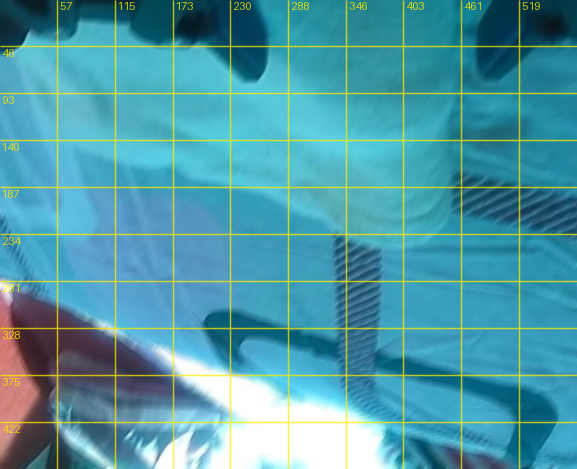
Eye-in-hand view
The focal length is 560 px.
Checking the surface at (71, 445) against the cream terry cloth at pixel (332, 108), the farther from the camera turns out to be the surface at (71, 445).
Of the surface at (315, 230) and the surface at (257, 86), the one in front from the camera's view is the surface at (257, 86).
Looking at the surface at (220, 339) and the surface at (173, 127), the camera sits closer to the surface at (173, 127).
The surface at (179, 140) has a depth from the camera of 233 millimeters.
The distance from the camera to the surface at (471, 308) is 277 millimeters.
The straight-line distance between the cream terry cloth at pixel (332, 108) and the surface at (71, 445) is 1456 millimeters.
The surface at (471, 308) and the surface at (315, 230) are 91 millimeters apart.
